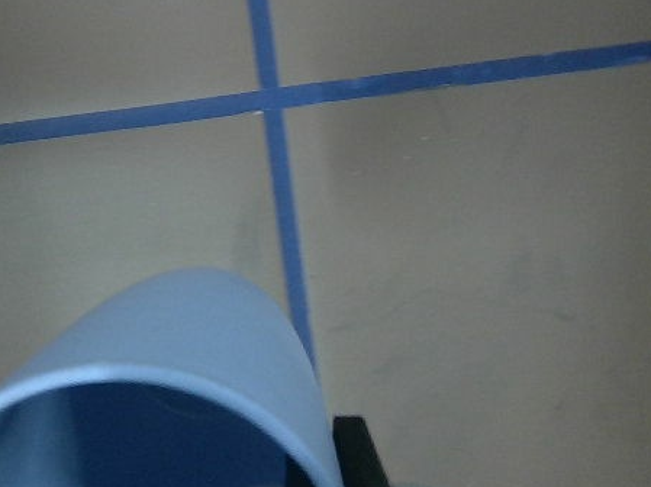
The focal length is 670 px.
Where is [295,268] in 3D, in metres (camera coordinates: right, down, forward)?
(-0.015, 0.012, 0.333)

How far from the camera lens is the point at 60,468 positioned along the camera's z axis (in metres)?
0.173

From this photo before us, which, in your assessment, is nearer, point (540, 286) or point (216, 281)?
point (216, 281)

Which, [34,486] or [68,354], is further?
[34,486]

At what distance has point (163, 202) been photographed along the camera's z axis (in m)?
0.325

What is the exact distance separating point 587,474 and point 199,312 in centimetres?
27.9

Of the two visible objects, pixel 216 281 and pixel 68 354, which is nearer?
pixel 68 354

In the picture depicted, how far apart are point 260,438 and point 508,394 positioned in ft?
0.605

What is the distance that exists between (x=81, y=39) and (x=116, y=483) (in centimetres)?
21.2

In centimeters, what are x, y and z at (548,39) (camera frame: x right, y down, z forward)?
(10.1, -9.3, 30.6)

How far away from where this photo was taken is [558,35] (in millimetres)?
306

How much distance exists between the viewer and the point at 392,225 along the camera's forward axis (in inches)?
12.88

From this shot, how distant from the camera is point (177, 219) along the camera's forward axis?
327 millimetres

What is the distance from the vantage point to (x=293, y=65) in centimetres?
30.9

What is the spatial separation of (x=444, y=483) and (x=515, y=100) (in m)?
0.198

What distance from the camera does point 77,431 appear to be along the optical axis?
18.6 centimetres

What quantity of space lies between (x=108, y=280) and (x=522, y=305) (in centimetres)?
20.7

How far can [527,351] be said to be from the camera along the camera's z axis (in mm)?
342

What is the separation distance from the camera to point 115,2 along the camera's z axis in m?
0.303

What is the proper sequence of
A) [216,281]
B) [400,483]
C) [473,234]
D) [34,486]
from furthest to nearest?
1. [400,483]
2. [473,234]
3. [216,281]
4. [34,486]

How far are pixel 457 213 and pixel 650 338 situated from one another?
4.47 inches

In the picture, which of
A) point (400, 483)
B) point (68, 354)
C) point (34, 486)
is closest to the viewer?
point (68, 354)

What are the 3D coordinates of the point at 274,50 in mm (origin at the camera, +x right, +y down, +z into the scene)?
(-24, -90, 308)
